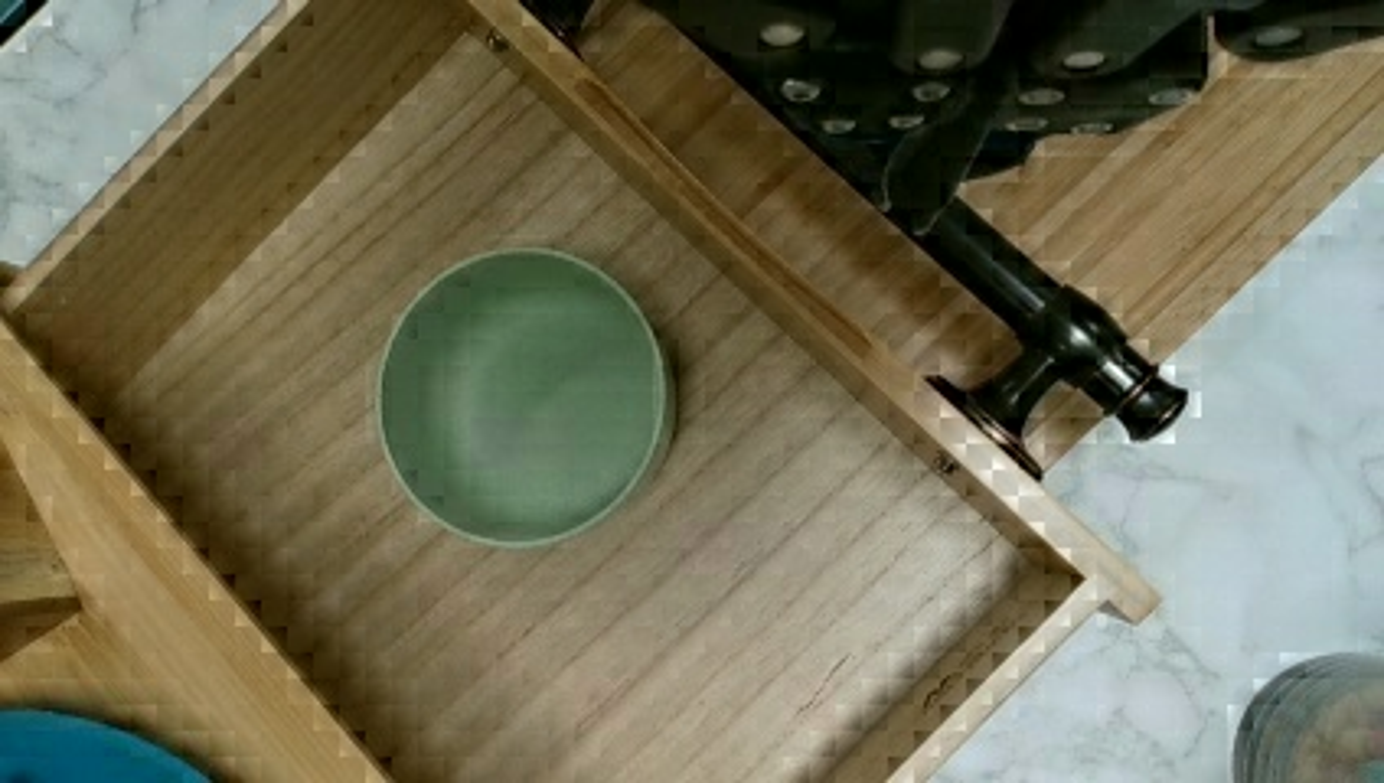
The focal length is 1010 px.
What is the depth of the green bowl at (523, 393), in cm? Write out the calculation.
True span ≈ 11.2 cm
Edge pixels: (419, 295), (622, 498)
Span in pixels = sqrt((622 - 419)^2 + (498 - 295)^2) = 287 px
Distance = focal length * true span / span in pixels = 1010 * 11.2 / 287 = 39.4 cm
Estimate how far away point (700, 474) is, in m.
0.411
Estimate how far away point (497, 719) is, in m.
0.409
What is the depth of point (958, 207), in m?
0.350
